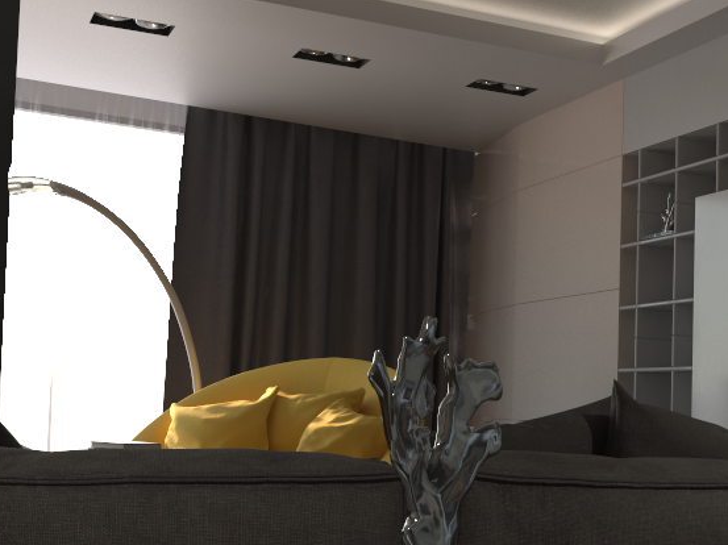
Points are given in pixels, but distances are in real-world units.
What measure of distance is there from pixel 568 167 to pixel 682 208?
1.11 meters

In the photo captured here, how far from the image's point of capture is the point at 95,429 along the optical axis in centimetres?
720

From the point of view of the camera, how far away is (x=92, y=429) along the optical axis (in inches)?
282

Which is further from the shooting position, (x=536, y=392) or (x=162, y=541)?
(x=536, y=392)

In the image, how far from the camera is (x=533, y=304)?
672 cm

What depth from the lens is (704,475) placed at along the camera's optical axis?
1681mm

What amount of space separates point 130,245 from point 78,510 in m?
5.98

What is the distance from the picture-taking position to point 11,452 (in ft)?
5.20

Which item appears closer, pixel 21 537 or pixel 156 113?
pixel 21 537

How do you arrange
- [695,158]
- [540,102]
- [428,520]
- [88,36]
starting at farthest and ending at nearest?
1. [540,102]
2. [88,36]
3. [695,158]
4. [428,520]

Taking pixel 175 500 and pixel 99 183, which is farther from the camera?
pixel 99 183

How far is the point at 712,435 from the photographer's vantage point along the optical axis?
1.98m

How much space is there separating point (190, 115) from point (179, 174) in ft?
1.30

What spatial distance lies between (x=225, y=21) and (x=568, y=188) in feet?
6.90

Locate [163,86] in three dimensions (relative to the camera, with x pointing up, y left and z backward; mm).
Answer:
(1027, 1091, -6706)

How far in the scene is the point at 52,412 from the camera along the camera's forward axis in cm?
710

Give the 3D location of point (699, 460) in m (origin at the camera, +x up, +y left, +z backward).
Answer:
(-0.29, -0.53, -1.76)

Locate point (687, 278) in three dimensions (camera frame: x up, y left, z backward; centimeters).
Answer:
(-2, -155, -543)

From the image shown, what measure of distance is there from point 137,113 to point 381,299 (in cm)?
192

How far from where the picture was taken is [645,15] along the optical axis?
558 centimetres

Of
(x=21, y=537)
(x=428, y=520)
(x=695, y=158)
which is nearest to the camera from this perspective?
(x=428, y=520)

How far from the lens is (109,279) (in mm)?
7350

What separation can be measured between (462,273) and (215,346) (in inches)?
72.3
